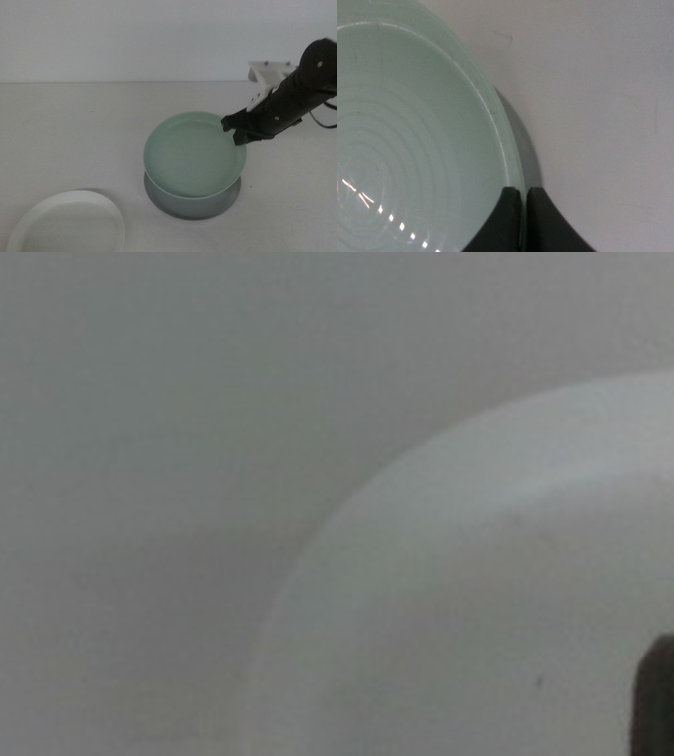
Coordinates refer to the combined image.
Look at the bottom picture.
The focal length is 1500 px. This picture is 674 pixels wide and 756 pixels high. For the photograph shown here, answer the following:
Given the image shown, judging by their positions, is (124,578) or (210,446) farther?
(210,446)

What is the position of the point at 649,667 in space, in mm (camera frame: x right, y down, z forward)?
(23, 12, 120)

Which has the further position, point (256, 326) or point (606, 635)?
point (256, 326)

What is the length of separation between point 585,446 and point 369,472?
0.043 meters

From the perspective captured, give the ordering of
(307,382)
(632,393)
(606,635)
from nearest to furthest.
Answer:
(606,635), (632,393), (307,382)

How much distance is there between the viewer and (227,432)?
32.6 cm

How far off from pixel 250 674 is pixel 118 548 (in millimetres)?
49

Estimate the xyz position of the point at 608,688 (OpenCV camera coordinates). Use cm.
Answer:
(4.7, 3.2, 27.8)

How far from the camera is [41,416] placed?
329 mm

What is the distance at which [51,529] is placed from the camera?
0.304m

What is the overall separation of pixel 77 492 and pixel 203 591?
0.039 meters

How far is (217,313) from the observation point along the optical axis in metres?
0.356

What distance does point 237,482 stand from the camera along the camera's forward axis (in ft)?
1.032

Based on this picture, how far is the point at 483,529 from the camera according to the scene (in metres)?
0.303

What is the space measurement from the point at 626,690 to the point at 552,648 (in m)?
0.015

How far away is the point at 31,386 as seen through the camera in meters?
0.336

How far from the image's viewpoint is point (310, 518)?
0.307m

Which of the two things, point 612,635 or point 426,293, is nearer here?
point 612,635

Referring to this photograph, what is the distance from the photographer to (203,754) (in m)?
0.266

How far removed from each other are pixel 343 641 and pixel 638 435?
0.077 m

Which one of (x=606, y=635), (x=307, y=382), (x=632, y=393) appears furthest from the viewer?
(x=307, y=382)

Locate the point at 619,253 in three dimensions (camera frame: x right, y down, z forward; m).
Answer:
(0.068, -0.061, 0.375)

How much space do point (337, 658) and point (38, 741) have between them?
5.6cm
